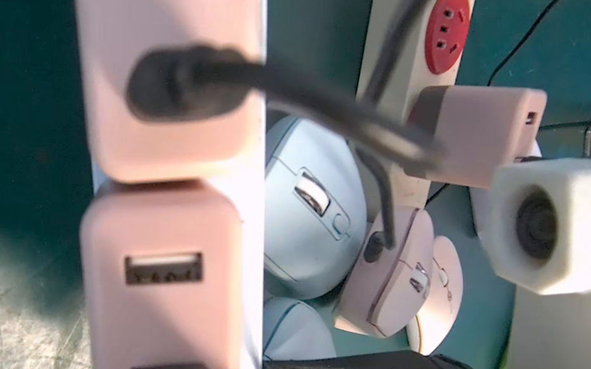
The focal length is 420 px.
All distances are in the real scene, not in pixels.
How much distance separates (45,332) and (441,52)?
0.22m

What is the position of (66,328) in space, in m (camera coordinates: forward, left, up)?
(0.146, 0.089, -0.053)

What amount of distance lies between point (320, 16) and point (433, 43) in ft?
0.19

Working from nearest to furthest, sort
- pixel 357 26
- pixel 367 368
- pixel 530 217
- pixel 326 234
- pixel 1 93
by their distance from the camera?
pixel 1 93 < pixel 530 217 < pixel 367 368 < pixel 326 234 < pixel 357 26

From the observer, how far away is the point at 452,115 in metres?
0.23

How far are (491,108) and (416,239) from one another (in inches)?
2.63

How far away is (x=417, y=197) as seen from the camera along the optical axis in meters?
0.27

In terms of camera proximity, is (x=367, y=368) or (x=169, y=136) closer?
(x=169, y=136)

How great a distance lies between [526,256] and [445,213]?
9.98 inches

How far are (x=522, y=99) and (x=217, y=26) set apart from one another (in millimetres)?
188

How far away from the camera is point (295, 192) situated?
195 mm

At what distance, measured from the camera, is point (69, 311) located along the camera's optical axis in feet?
0.48

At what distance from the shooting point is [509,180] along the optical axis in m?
0.14

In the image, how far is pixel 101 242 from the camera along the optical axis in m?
0.06

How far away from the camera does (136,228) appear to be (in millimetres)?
59

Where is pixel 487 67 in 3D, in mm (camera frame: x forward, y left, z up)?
(369, -125, 73)

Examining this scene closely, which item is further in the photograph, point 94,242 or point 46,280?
point 46,280

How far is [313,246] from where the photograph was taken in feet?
0.69

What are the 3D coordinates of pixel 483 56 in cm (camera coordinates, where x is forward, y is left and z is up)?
(36.0, -12.0, 7.8)

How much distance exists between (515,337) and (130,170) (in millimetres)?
140

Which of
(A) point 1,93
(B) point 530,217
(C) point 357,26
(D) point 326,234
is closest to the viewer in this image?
(A) point 1,93

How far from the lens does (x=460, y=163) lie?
0.23 meters
